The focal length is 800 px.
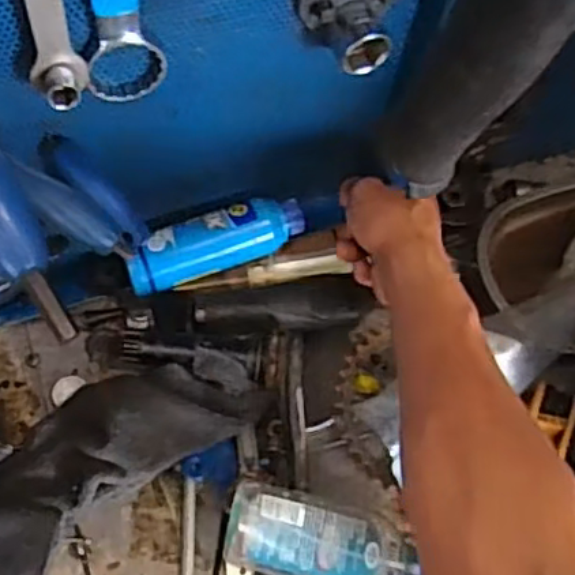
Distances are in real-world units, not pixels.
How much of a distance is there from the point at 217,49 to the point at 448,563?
1.101 feet

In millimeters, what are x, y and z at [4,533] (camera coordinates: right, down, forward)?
(-203, 177, 545)

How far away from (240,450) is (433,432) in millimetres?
195

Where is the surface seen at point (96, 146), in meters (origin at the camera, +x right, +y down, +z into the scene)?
(-0.133, -0.097, 0.541)

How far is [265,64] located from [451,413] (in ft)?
0.855

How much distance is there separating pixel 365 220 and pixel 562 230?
0.236 metres

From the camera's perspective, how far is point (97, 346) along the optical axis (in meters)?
0.651

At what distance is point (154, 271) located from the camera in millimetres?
635

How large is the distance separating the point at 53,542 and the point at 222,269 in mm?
253

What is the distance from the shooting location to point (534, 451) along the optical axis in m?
0.410

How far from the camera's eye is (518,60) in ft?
0.895

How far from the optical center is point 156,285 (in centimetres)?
64.0

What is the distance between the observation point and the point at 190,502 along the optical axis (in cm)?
59.3

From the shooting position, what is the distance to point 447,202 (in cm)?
73.2

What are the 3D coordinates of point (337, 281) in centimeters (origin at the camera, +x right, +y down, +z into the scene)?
(3.8, -0.4, 67.2)

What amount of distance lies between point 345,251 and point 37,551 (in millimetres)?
317

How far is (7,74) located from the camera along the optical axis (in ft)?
1.529

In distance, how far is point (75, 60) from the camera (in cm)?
45.6
